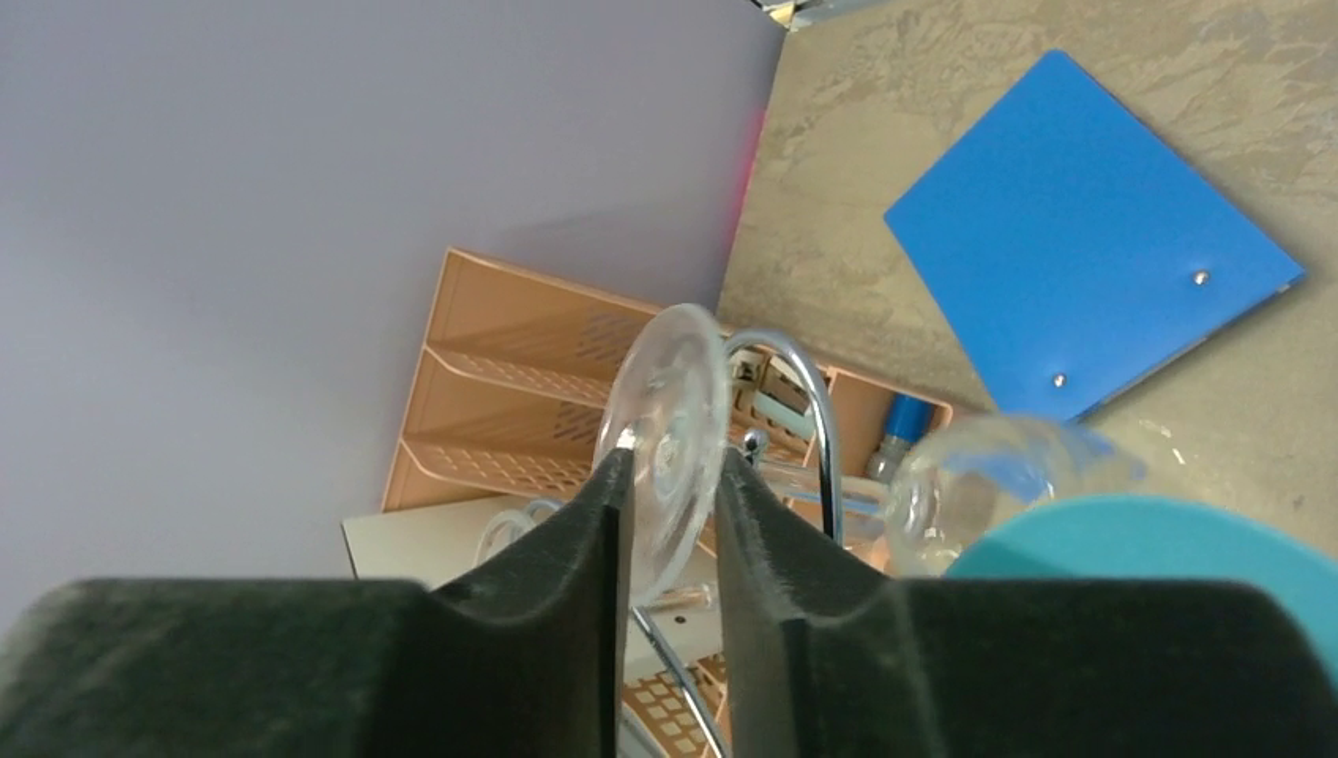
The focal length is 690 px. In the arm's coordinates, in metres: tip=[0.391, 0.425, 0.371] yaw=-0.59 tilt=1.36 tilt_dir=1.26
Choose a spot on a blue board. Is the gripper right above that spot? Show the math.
Blue board: at (1061, 228)
Spot straight below the gripper: (1186, 551)
Gap right in the picture ≈ -0.028 m
Gap up in the picture ≈ 0.203 m
Picture right, in the arm's axes = (cos(yaw), sin(yaw)) = (cos(-0.59), sin(-0.59)) = (0.831, -0.556)
Picture up, in the arm's axes = (-sin(yaw), cos(yaw)) = (0.556, 0.831)
Move = gap right × picture right + gap up × picture up = -0.028 × (0.831, -0.556) + 0.203 × (0.556, 0.831) = (0.090, 0.184) m
New position = tip + move = (0.391, 0.425) + (0.090, 0.184) = (0.481, 0.609) m
Distance to move = √(0.090² + 0.184²) = 0.205 m
Lined up (within 0.02 m)? 0.205 ≥ 0.02, so no
